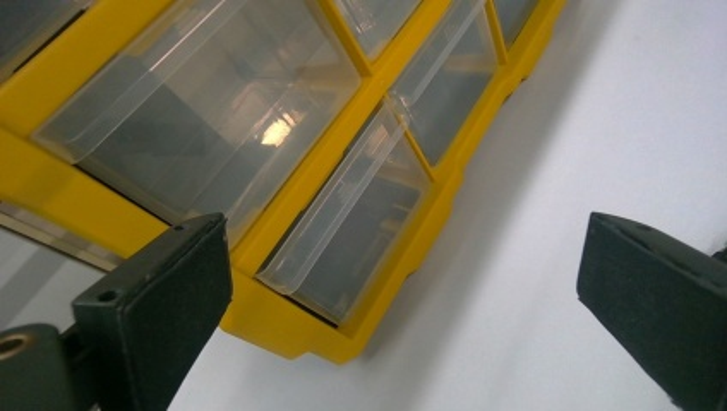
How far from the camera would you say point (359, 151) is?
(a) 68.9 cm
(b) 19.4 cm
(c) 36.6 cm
b
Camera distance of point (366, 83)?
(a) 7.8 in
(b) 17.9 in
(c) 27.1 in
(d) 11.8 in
a
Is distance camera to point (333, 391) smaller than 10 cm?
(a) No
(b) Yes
a
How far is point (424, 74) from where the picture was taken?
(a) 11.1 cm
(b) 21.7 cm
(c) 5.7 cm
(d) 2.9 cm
b
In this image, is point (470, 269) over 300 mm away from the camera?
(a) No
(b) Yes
a
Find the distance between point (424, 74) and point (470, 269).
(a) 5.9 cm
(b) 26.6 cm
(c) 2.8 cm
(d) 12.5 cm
d
